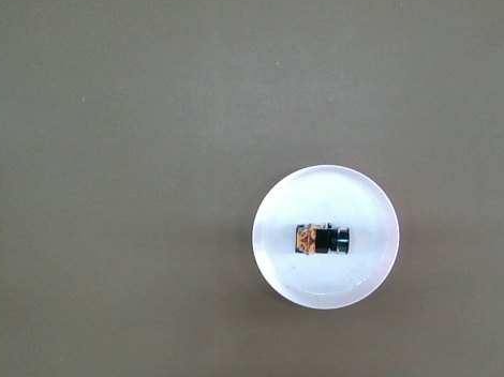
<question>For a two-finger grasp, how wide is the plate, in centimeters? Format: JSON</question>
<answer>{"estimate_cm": 18.5}</answer>
